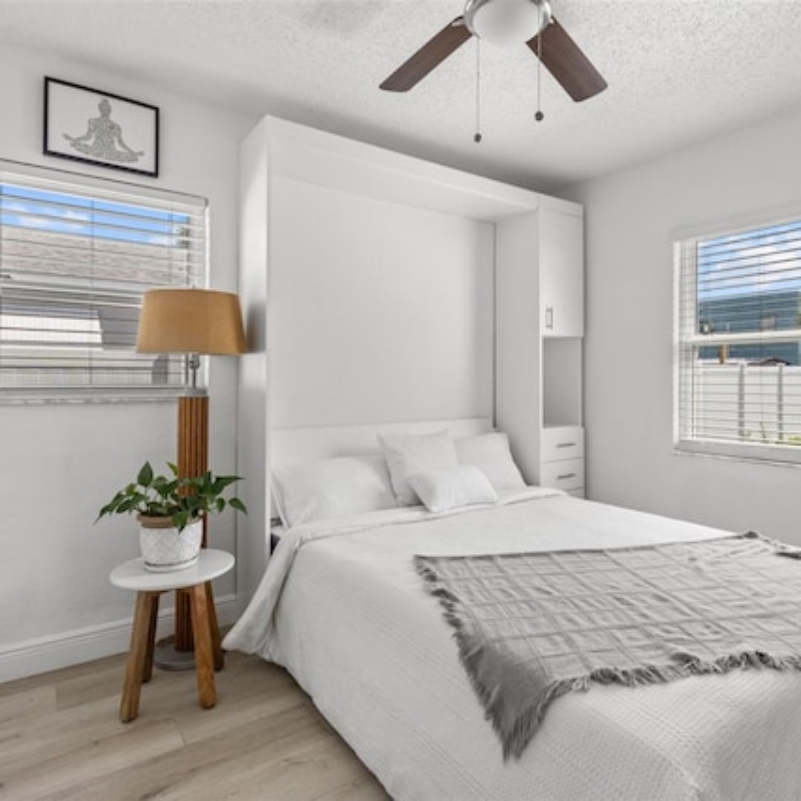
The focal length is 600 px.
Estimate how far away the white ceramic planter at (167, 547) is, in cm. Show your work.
Opposite edges: (139, 544), (202, 544)
Real span ≈ 23.6 cm
Apparent span = 202 - 139 = 63 px
Depth = focal length · real span / apparent span = 600 · 23.6 / 63 = 224.8 cm
